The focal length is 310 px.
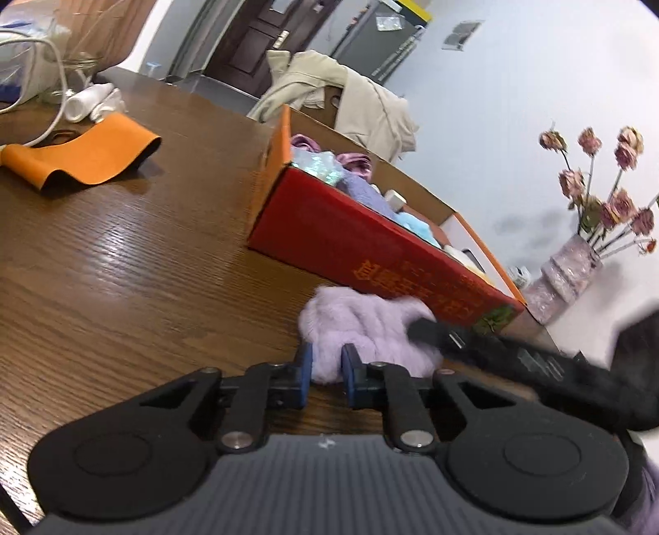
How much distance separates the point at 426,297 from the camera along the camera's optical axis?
0.888ft

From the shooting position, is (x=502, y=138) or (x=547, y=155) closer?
(x=547, y=155)

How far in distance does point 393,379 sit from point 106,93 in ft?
1.152

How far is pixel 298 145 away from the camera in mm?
339

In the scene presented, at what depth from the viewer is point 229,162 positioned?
295mm

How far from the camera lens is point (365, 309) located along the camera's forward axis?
166 millimetres

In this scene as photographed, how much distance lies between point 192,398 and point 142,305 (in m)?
0.085

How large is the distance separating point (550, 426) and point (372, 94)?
106.4 centimetres

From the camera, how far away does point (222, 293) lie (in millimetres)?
173

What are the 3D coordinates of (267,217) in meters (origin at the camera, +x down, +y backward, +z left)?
(-0.038, -0.199, 0.040)

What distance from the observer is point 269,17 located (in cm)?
301.2

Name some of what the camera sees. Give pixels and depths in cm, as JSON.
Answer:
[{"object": "orange strap", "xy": [87, 159], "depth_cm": 16.3}, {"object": "brown desk", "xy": [124, 264], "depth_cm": 14.3}]

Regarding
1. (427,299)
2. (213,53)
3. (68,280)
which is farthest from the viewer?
(213,53)

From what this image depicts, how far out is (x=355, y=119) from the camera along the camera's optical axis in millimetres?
925

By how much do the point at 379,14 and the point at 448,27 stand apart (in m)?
0.655

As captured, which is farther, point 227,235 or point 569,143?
point 569,143

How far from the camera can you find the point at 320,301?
17.0 centimetres

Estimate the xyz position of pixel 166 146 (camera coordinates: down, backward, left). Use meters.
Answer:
(-0.123, -0.248, 0.156)
